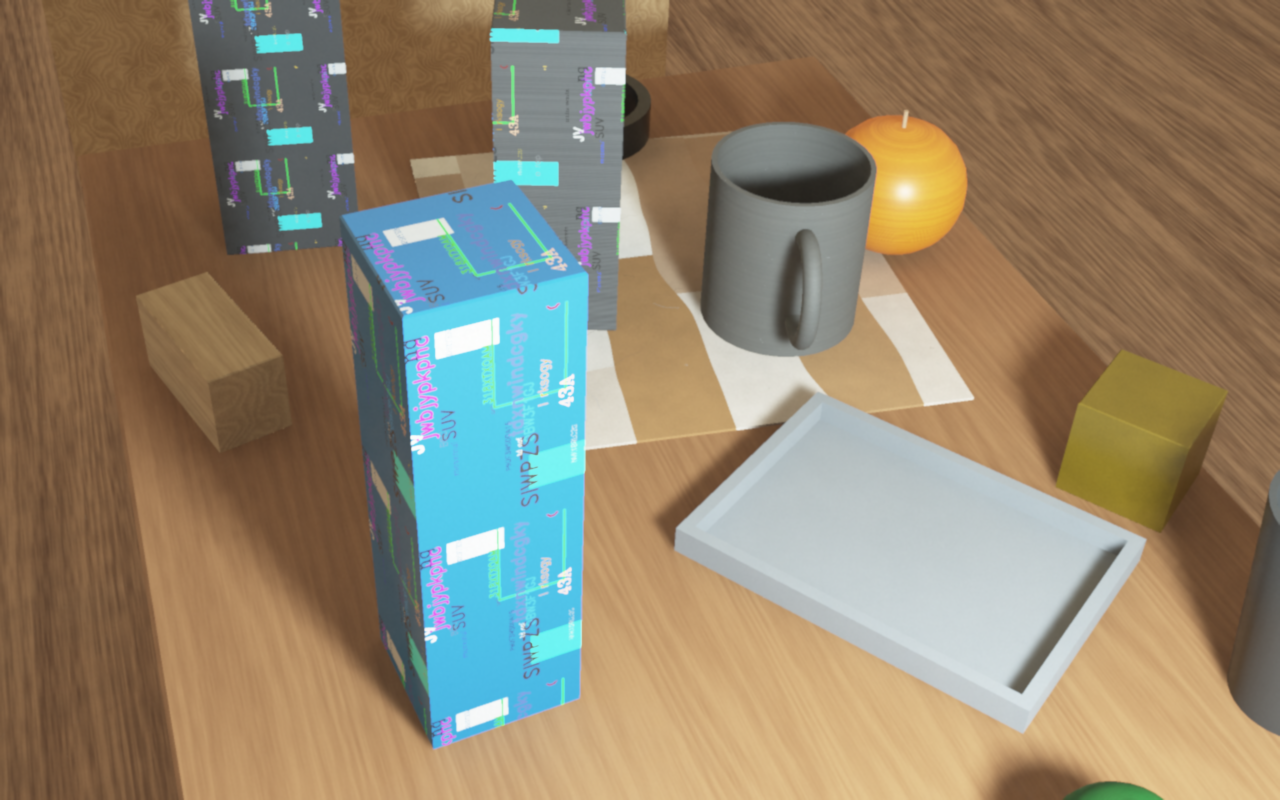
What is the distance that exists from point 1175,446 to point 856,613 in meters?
0.172

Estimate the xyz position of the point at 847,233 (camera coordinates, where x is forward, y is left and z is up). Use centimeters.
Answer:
(80.4, -10.7, 8.6)

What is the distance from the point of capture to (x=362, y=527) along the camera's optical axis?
73.0 centimetres

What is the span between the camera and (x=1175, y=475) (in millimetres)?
724

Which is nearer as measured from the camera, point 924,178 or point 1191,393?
point 1191,393

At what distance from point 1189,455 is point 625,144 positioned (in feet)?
1.382

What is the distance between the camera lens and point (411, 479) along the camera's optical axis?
54.2 cm

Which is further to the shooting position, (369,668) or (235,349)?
(235,349)

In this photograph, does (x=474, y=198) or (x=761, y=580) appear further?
(x=761, y=580)

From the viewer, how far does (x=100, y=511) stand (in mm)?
1724

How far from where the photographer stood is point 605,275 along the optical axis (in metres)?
0.831

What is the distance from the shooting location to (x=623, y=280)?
893mm

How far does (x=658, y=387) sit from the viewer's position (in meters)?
0.817

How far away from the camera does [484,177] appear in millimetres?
975

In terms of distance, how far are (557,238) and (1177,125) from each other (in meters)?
2.201

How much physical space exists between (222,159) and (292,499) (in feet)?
0.737

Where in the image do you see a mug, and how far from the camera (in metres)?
(785, 237), 0.794 metres

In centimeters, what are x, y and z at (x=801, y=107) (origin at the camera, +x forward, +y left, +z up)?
(106.4, -11.0, 19.9)
